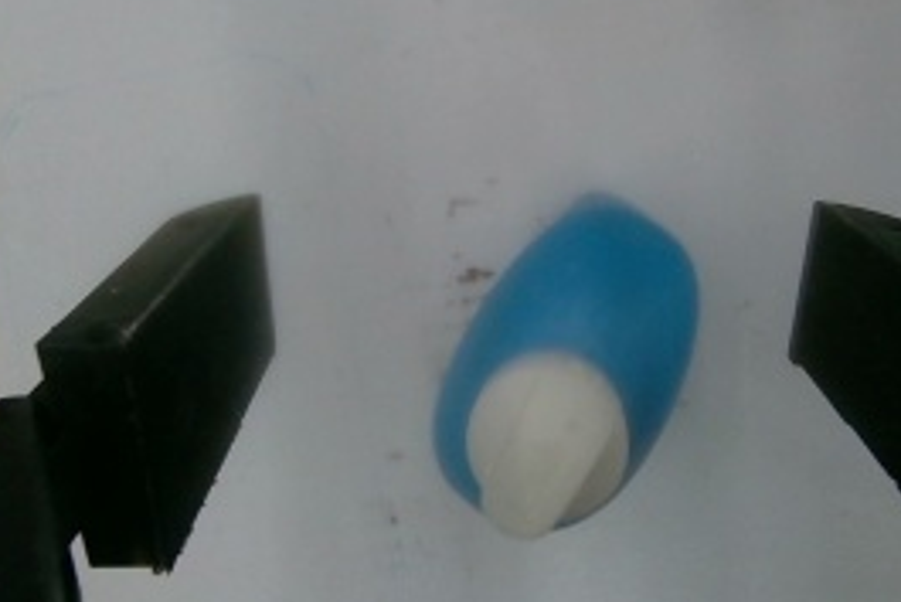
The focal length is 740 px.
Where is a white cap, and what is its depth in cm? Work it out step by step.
Position in the image: (545, 443)
Edges: (525, 354), (567, 519)
Apparent size = √((567 - 525)² + (519 - 354)²) = 170 px
Actual size ≈ 3.3 cm
Distance from the camera = focal length × actual size / apparent size = 740 × 3.3 / 170 = 14.4 cm
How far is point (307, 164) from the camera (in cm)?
34.8
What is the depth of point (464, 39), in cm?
33.3
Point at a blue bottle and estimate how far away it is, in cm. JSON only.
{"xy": [572, 358], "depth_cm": 15.5}
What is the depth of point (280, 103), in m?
0.348
